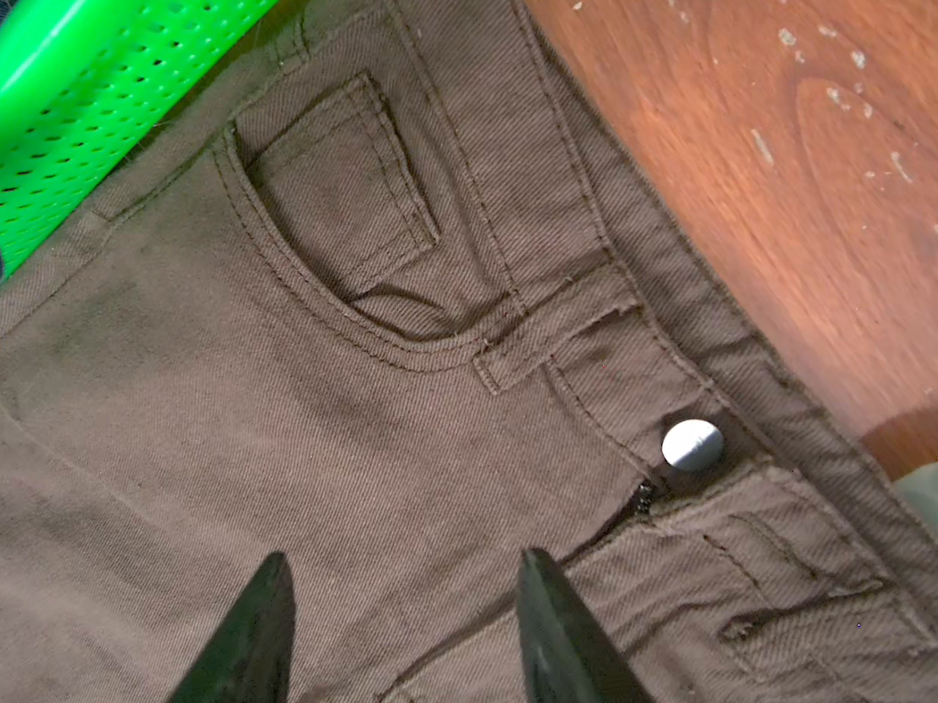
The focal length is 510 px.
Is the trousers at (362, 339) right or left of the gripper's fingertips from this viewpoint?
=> left
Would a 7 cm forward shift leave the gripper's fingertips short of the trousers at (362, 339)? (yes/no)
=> Yes
